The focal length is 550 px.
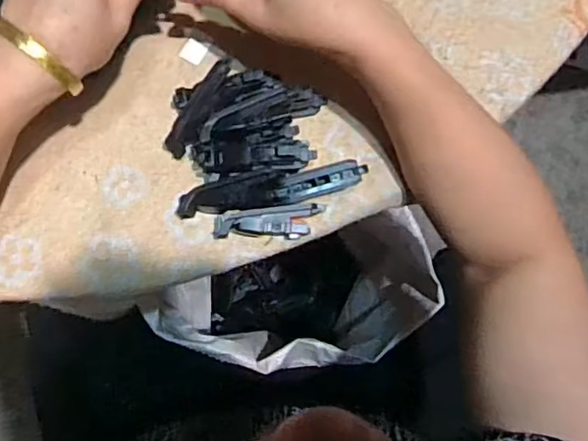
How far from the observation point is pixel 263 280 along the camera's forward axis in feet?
2.976

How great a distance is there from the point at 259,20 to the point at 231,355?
342 millimetres

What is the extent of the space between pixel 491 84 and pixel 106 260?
0.309 meters

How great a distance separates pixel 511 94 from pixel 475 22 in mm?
61

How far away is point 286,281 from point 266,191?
55.4 cm

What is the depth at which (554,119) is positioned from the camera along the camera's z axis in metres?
1.297

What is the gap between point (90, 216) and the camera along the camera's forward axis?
1.241ft

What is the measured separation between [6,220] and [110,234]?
70 mm

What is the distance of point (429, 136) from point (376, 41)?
7.0cm

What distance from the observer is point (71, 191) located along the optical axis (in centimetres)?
37.6

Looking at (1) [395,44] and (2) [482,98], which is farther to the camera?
(2) [482,98]

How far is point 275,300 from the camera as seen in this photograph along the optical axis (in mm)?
907

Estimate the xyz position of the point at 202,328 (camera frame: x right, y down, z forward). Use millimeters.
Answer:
(-132, 156, 789)

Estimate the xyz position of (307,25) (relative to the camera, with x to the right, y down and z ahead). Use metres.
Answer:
(0.008, -0.114, 0.322)

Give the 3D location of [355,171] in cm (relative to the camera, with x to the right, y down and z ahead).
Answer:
(4.2, -3.4, 38.0)

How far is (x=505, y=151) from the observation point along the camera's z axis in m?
0.374

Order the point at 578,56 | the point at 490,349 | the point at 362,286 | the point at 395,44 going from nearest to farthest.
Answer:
the point at 395,44
the point at 490,349
the point at 362,286
the point at 578,56

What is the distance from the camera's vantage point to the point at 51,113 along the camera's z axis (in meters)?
0.378

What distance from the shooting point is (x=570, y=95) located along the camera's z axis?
1.267 metres

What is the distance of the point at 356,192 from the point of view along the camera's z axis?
401mm

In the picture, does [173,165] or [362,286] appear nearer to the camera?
[173,165]

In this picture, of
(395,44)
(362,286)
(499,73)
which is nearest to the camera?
(395,44)
